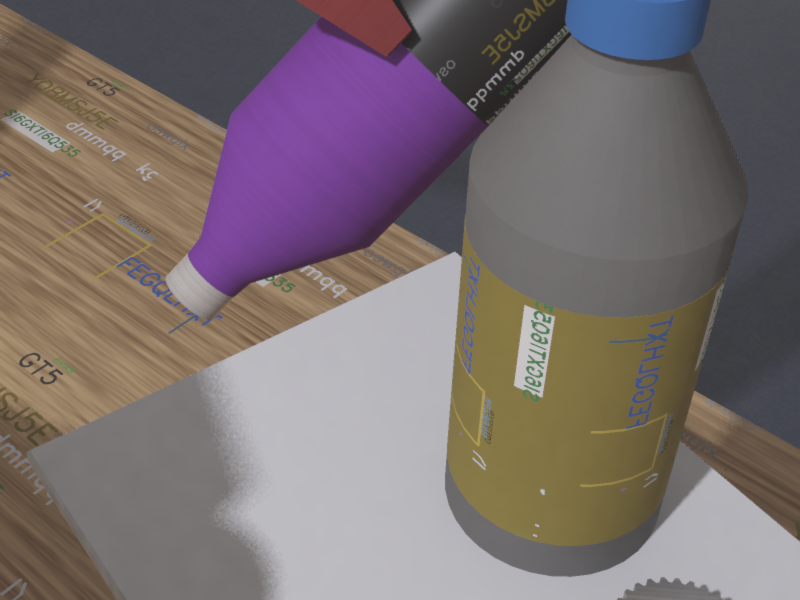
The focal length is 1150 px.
(1) Please report the distance between the lens and the bottle at (356, 137). In centimeters, please. Just the number.
Solution: 48.5
(2) Find the depth of the spot at pixel (783, 308). In centimeters, please. Just the number.
Solution: 188.6
(3) How far from the camera would you say the spot at pixel (525, 540) is? In centimeters, please. Just the number.
Solution: 32.6
(4) Is the camera more than 80 centimetres away from the spot at pixel (754, 526)?
Solution: nope
